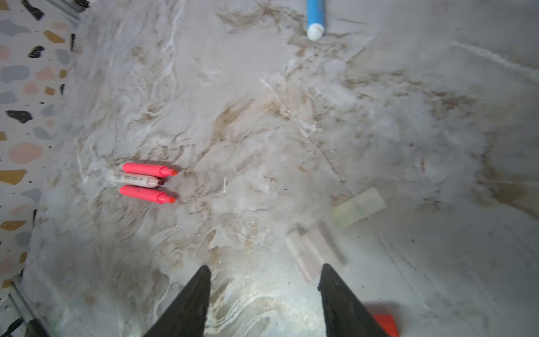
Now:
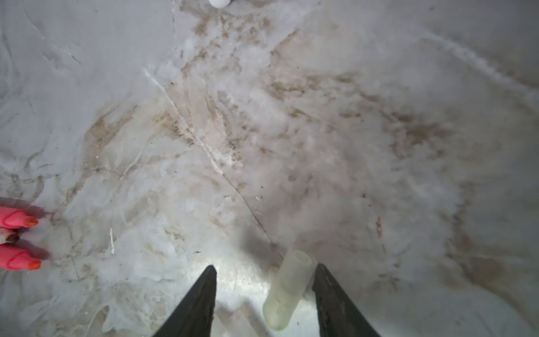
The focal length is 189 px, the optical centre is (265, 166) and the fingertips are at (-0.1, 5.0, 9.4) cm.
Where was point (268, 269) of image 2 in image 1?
[337, 198]
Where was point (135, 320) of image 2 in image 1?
[234, 239]
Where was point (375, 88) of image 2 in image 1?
[418, 77]
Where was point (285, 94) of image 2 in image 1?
[355, 85]
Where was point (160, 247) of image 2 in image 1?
[258, 187]
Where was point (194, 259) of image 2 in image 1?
[283, 194]
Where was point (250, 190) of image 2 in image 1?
[327, 146]
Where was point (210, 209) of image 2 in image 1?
[297, 160]
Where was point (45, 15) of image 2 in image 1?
[201, 53]
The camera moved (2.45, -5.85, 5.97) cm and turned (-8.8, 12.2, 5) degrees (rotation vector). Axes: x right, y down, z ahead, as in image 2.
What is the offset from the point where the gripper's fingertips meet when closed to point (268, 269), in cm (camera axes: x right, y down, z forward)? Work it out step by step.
Same point in image 1: (337, 198)
Lens distortion: small
Without the rotation = (337, 198) rotated by (8.8, -12.2, -5) degrees = (294, 163)
Shift in y = 163 - 269 = -106 px
Pixels from centre = 163 - 166 = -3 px
Depth = (focal length * move down - pixels from centre * move ahead) / shift = (189 * (-5.85) - (-3) * 5.97) / (-106) = (-1105.65 - (-17.91)) / (-106) = -1087.74 / (-106) = 10.3 cm
Right of the camera ≈ 0.2 cm
Down from the camera ≈ 5.2 cm
Offset = (right, down, depth) - fingertips = (0.2, 5.2, 10.3) - (-0.1, 5.0, 9.4) = (0.3, 0.2, 0.9) cm
If I closed now, would that point be between the fingertips? maybe
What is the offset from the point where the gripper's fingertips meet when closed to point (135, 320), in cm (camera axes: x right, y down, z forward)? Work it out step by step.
Same point in image 1: (234, 239)
Lens distortion: small
Without the rotation = (234, 239) rotated by (8.8, -12.2, -5) degrees = (199, 214)
Shift in y = 214 - 320 = -106 px
Pixels from centre = 214 - 166 = 48 px
Depth = (focal length * move down - pixels from centre * move ahead) / shift = (189 * (-5.85) - 48 * 5.97) / (-106) = (-1105.65 - 286.56) / (-106) = -1392.21 / (-106) = 13.1 cm
Right of the camera ≈ -9.0 cm
Down from the camera ≈ 9.9 cm
Offset = (right, down, depth) - fingertips = (-9.0, 9.9, 13.1) - (-0.1, 5.0, 9.4) = (-8.9, 4.9, 3.7) cm
If I closed now, would that point be between the fingertips? no
